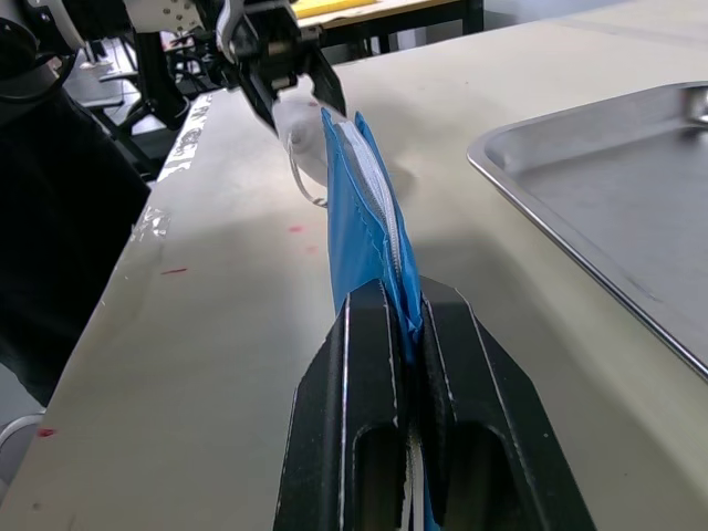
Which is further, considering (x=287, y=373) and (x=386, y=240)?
(x=287, y=373)

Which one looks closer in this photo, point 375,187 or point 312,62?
point 375,187

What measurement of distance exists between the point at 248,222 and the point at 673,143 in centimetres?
30.0

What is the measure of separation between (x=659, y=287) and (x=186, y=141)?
1.571 ft

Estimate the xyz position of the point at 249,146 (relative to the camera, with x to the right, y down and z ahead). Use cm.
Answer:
(-10.9, -12.2, 45.3)

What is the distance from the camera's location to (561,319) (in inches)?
7.17

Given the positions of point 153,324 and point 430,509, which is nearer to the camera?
point 430,509

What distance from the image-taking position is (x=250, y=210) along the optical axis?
0.325 m

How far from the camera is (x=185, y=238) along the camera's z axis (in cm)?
30.8

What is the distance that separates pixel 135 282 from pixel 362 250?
0.687 ft

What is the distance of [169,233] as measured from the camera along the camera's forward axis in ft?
1.048

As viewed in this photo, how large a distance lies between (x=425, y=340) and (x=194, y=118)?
0.613m

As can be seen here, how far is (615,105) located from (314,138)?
21.4 centimetres

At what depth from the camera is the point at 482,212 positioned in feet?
0.863

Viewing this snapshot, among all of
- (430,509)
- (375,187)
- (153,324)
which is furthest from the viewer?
(153,324)

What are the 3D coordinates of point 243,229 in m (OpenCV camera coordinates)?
(-0.076, -0.024, 0.303)

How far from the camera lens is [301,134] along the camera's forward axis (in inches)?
10.73

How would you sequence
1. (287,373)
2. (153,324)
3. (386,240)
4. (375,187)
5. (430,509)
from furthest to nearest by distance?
1. (153,324)
2. (287,373)
3. (375,187)
4. (386,240)
5. (430,509)

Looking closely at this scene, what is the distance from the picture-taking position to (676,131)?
1.001 feet

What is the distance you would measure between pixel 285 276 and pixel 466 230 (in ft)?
0.348

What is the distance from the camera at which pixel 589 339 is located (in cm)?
17.1

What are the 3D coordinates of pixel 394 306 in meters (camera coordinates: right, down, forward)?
(0.007, 0.008, 0.079)

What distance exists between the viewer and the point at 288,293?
231 millimetres
